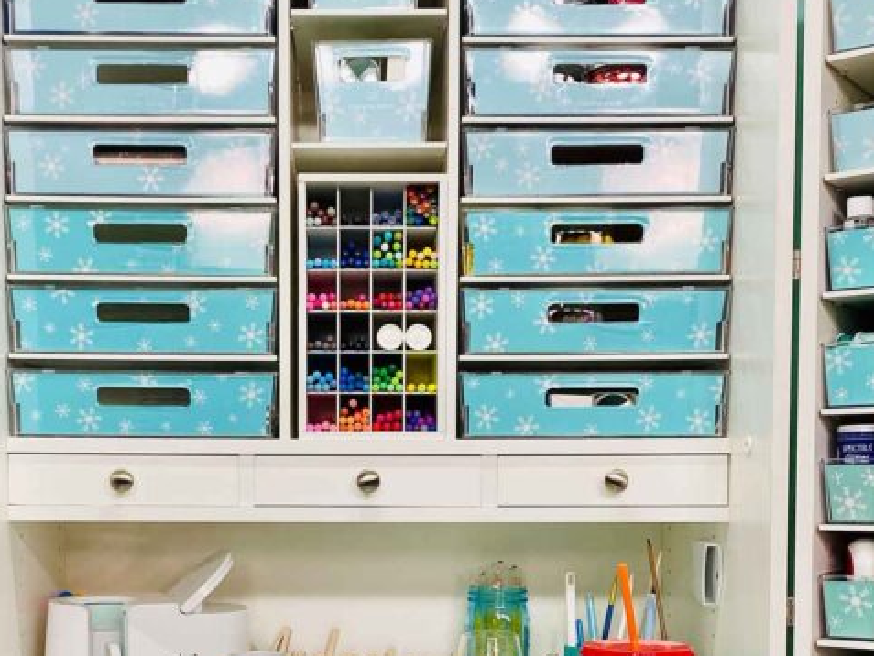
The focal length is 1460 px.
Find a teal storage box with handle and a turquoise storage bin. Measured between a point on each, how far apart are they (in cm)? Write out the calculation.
Teal storage box with handle: at (142, 240), depth ≈ 186.1 cm
Turquoise storage bin: at (590, 404), depth ≈ 183.1 cm
Difference across the image ≈ 60.3 cm
Depth difference = 186.1 - 183.1 = 3.0 cm
Total distance = √(difference across the image² + depth difference²) = √(60.3² + 3.0²) = 60.4 cm
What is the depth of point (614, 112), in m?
1.80
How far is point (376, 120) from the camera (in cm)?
181.7
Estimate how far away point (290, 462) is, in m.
1.82
